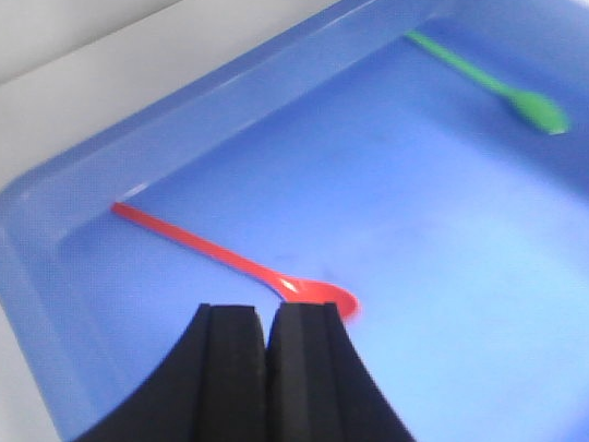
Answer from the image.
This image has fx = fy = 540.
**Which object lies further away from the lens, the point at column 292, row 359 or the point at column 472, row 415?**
the point at column 472, row 415

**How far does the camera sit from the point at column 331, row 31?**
approx. 12.8 in

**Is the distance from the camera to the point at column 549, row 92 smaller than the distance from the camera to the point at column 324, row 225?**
nope

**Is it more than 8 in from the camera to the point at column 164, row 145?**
yep

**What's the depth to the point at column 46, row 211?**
approx. 10.6 in

